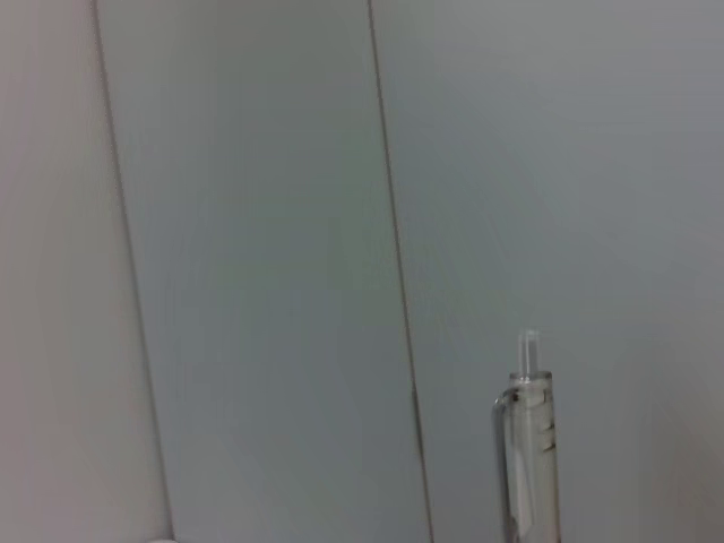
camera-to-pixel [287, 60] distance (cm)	54.1
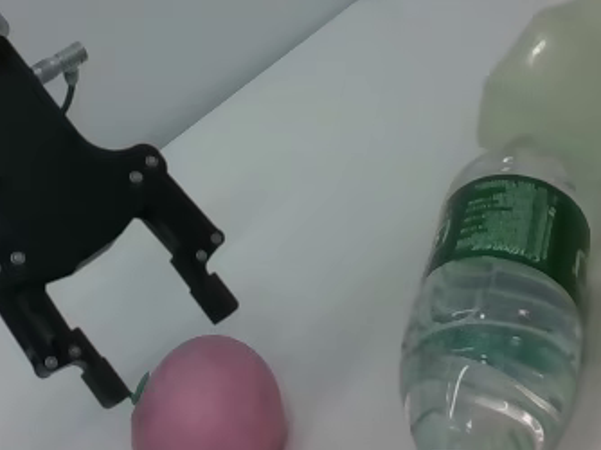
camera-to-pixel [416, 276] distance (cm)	53.2
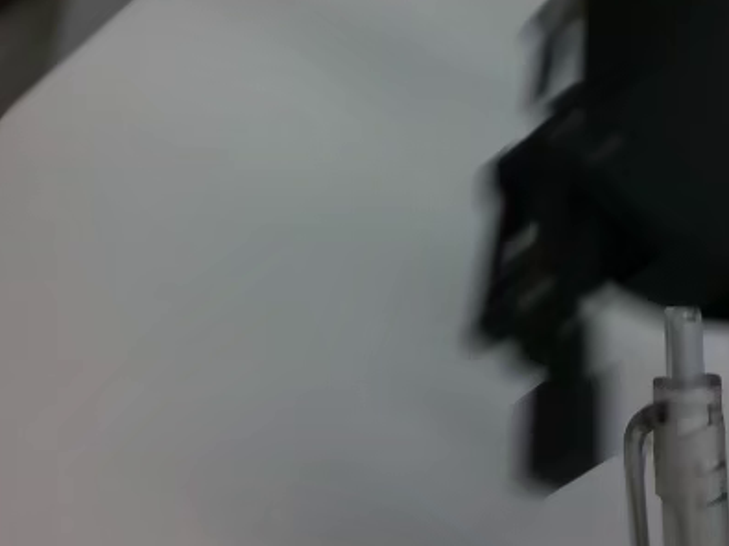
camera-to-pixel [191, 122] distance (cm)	48.5
